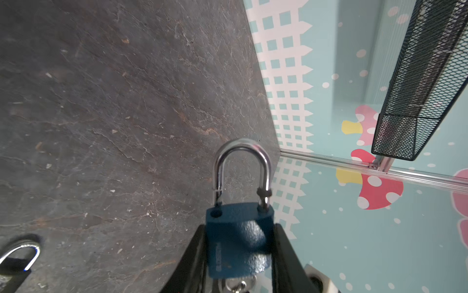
Can I get the width of the small blue metal padlock (meters)?
0.035
What's the camera depth reading for the steel shackle at (247,144) (meters)?
0.090
